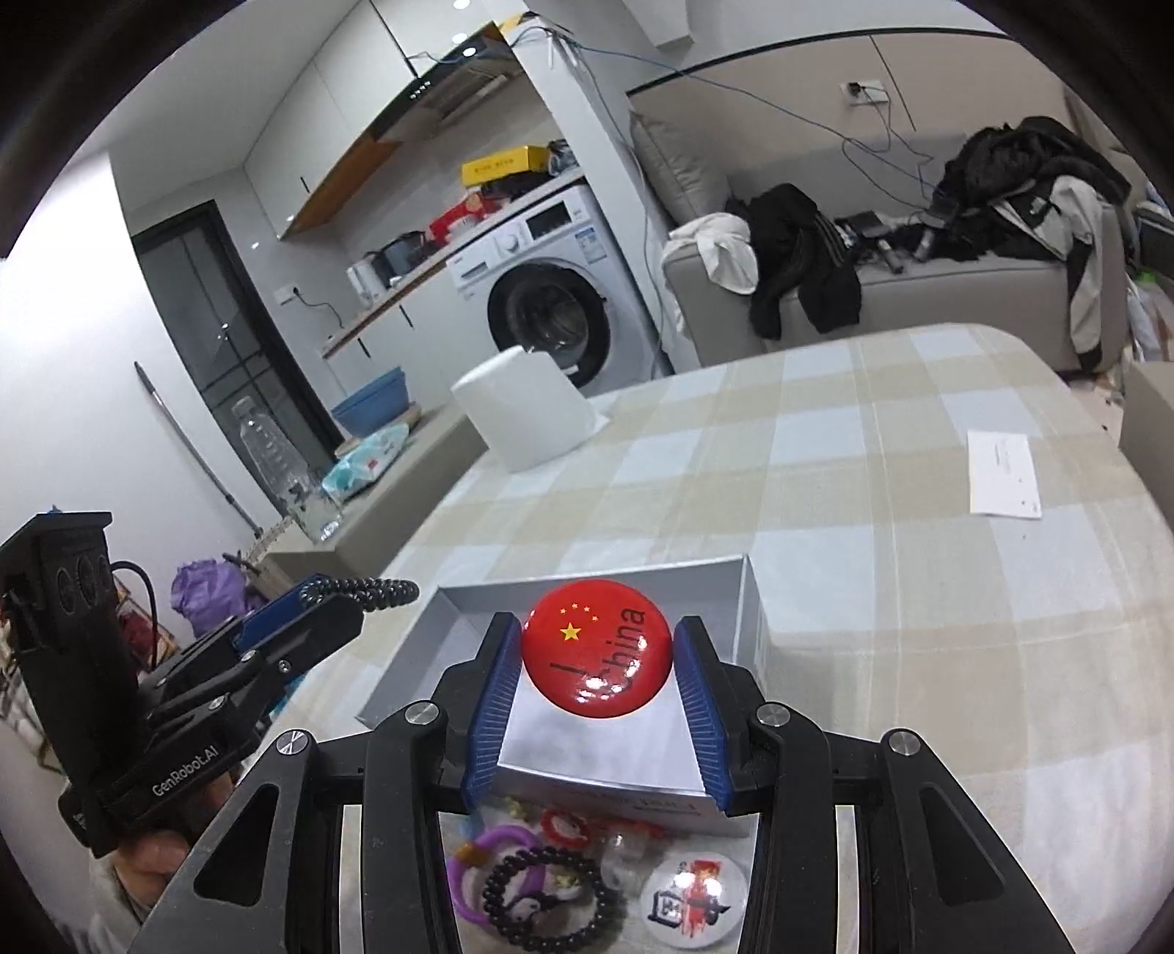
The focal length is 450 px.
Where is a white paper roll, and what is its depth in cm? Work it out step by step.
Position in the image: (523, 405)
Edge pixels: (485, 441), (564, 374)
Size in the image = √((564 − 485)² + (441 − 374)²) = 104 px
True size ≈ 11.9 cm
Distance from the camera = focal length × true size / size in the image = 450 × 11.9 / 104 = 51.5 cm
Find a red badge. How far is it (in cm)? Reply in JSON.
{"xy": [596, 643], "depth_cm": 11.3}
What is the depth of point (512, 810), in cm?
17.6
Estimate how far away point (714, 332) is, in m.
1.072
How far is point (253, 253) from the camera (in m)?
1.563
